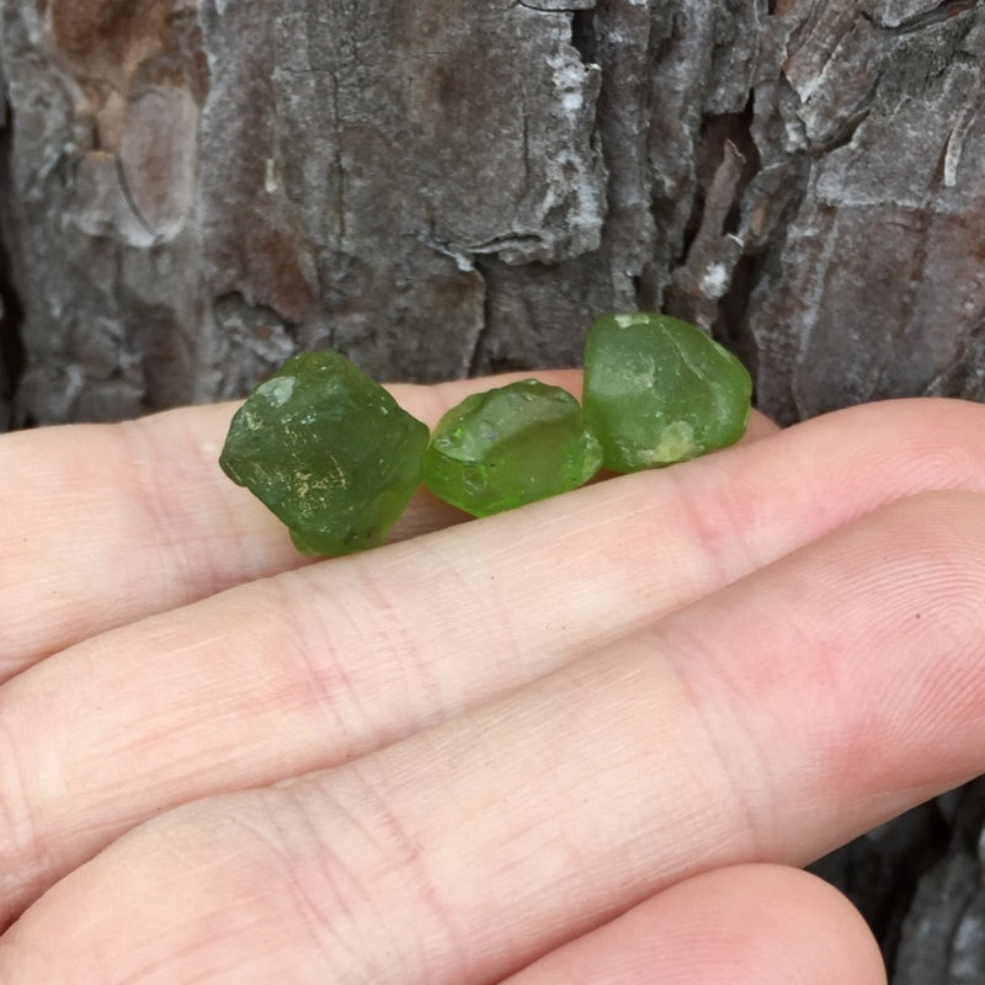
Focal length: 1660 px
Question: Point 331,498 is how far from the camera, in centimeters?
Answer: 12.1 cm.

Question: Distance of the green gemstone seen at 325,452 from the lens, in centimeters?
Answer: 12.1 cm.

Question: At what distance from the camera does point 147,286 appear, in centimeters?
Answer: 15.0 cm.

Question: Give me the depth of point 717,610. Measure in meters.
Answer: 0.110 m.

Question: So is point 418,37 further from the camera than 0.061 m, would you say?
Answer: Yes.

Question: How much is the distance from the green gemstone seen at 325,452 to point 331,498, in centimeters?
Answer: 0.3 cm.

